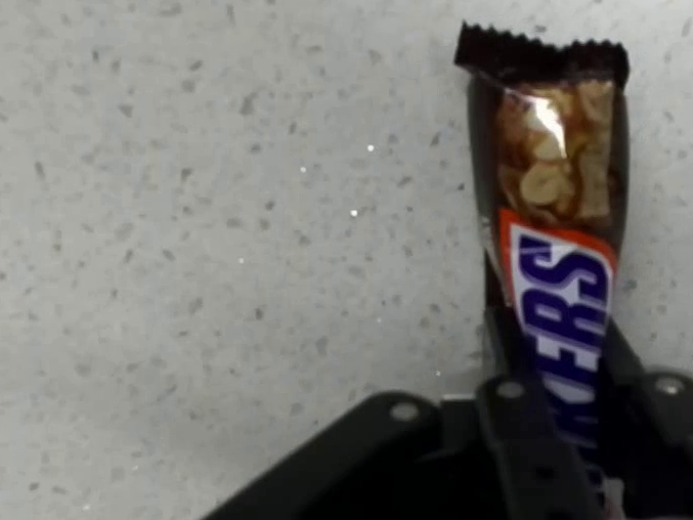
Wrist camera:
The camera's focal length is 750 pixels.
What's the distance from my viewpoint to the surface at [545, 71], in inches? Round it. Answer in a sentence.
The surface at [545, 71] sits 6 inches from the camera.
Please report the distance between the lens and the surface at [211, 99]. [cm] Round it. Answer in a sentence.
The surface at [211, 99] is at a depth of 16 centimeters.
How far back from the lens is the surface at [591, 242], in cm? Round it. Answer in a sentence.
Relative to the camera, the surface at [591, 242] sits at a depth of 14 centimeters.
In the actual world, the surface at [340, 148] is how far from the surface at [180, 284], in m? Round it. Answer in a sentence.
The 3D distance between the surface at [340, 148] and the surface at [180, 284] comes to 0.05 meters.
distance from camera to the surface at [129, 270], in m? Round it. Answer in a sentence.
The range from the camera to the surface at [129, 270] is 0.17 meters.
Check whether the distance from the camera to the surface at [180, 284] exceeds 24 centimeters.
no
